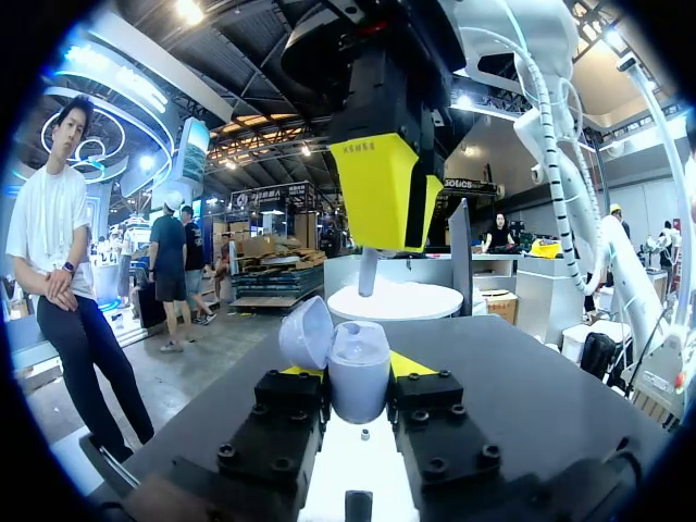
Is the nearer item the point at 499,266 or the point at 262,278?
the point at 499,266

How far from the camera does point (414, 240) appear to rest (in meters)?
0.101

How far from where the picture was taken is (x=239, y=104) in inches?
140.23

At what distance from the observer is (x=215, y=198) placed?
4.865 m

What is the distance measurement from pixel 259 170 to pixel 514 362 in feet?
21.085

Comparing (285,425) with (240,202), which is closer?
(285,425)

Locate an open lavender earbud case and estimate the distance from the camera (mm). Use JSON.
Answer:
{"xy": [358, 371], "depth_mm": 84}

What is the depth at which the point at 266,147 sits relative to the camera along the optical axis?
14.993ft

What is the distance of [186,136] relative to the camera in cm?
210.0

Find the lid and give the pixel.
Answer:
[307, 332]

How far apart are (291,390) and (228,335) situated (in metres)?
2.407

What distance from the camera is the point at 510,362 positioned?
1.118 ft

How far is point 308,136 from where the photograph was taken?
15.203 feet

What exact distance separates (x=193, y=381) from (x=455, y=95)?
4.407 metres

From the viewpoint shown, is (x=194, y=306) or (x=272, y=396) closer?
(x=272, y=396)

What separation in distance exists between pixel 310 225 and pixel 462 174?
13.341ft

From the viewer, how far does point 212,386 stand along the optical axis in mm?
284

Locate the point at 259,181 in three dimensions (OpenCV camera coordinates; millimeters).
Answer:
(-2642, -2267, 5413)

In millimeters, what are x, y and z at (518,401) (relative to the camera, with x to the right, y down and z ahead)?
(230, 196, 226)
